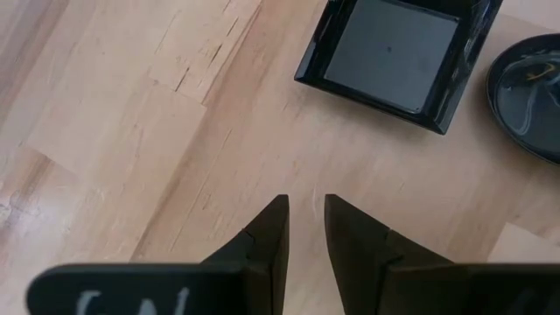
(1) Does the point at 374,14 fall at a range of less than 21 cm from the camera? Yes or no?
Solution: yes
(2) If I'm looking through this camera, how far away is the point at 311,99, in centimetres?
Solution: 13.2
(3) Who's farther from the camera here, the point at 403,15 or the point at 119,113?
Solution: point at 119,113
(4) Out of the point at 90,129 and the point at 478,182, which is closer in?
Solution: point at 478,182
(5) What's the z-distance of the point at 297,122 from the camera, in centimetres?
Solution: 13.2
